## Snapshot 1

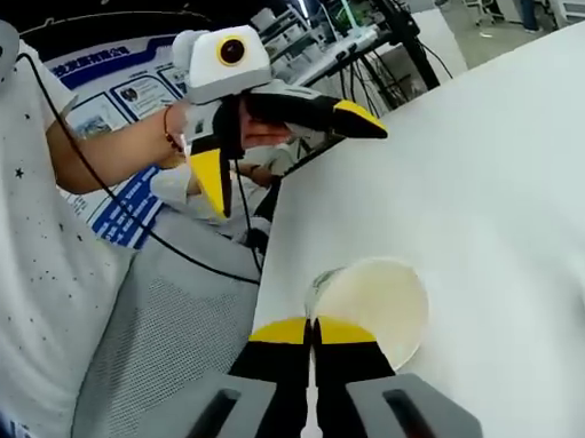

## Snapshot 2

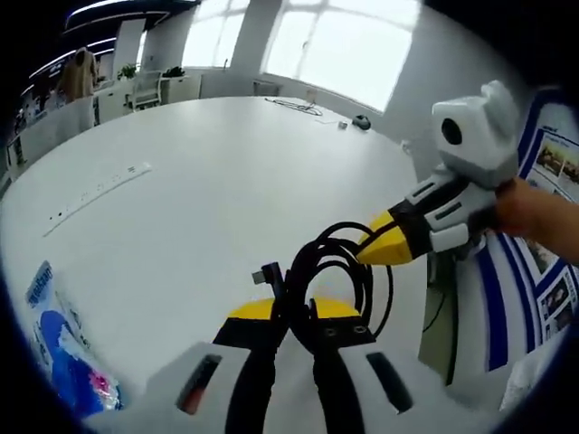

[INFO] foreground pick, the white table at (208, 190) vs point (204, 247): Point (204, 247)
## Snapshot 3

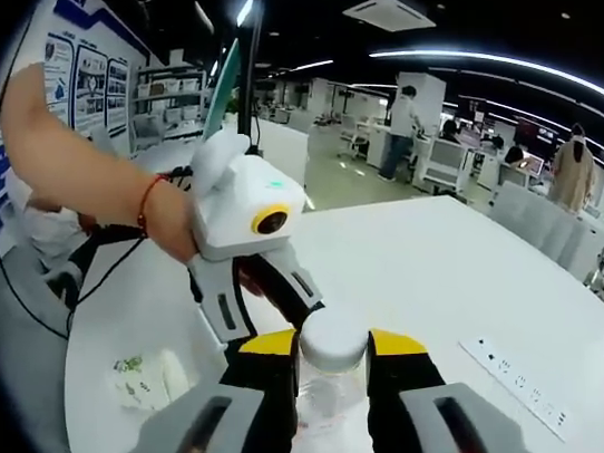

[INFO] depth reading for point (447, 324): 29.3 centimeters
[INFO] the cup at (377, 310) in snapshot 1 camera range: 11.3 centimeters
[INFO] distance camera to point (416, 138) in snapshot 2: 161.6 centimeters
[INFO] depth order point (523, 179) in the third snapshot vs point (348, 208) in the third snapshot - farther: Point (523, 179) in the third snapshot
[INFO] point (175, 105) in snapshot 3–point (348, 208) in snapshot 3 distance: 440.7 centimeters
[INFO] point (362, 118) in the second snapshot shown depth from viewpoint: 127.4 centimeters
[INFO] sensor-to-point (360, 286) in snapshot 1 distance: 11.7 centimeters
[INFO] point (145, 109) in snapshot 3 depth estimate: 326.3 centimeters
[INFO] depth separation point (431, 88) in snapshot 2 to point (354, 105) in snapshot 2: 57.1 centimeters
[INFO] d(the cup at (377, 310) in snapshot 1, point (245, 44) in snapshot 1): 22.1 centimeters
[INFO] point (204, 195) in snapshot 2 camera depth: 29.5 centimeters
